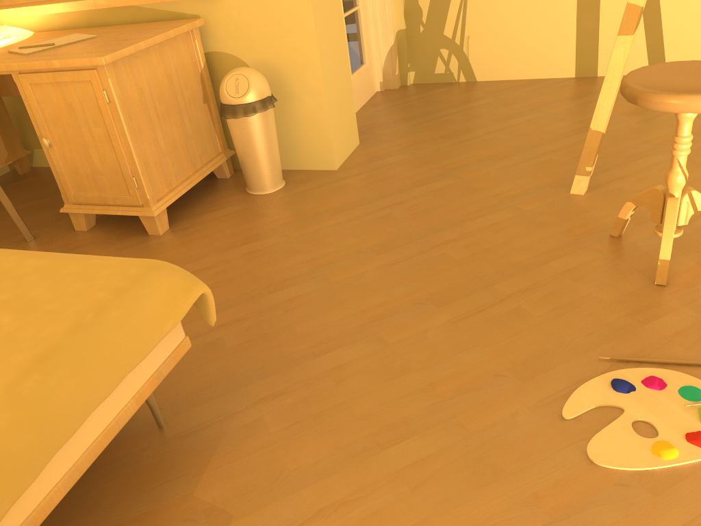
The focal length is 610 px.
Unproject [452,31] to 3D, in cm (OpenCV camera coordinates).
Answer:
(62, -141, 370)

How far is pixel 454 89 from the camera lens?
3.71 metres

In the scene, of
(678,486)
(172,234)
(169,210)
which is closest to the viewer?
(678,486)

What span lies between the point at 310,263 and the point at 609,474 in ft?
3.93

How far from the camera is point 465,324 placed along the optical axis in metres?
1.72

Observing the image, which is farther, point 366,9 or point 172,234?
point 366,9

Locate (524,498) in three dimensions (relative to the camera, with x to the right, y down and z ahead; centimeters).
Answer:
(35, 47, 122)

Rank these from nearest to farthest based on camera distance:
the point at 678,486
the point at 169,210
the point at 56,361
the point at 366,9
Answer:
the point at 56,361, the point at 678,486, the point at 169,210, the point at 366,9

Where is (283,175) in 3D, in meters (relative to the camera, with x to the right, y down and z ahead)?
(-0.32, -0.41, 2.88)

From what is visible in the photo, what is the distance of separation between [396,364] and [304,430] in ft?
1.02

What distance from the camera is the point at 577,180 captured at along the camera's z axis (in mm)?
2302

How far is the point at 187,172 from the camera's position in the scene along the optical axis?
2.66m

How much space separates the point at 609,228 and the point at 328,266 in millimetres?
968

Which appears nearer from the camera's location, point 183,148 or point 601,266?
point 601,266

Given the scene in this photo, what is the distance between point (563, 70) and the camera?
3.60 meters

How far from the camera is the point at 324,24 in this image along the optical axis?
103 inches

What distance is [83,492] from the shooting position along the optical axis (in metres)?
1.39

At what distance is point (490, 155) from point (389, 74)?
53.6 inches

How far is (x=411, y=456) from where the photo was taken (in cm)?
135

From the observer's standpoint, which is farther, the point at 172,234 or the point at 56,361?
the point at 172,234

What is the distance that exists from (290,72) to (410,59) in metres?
1.44

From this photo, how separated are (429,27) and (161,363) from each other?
300 cm

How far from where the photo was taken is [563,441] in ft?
4.36
